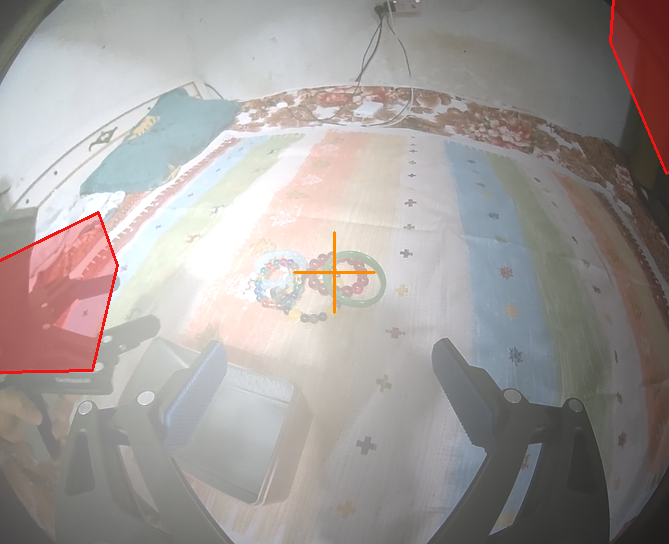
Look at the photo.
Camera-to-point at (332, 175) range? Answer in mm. around 472 millimetres
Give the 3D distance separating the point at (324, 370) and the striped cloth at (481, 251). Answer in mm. around 253 millimetres
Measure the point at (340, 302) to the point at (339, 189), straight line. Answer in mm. around 242 millimetres
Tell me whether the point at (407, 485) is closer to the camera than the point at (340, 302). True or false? true
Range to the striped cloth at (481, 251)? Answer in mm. around 307 millimetres
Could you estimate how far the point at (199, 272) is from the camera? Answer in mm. around 325 millimetres
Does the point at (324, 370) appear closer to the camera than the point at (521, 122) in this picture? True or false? true
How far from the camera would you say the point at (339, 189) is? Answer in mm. around 436 millimetres
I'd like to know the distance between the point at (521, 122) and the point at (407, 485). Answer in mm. around 1037 millimetres
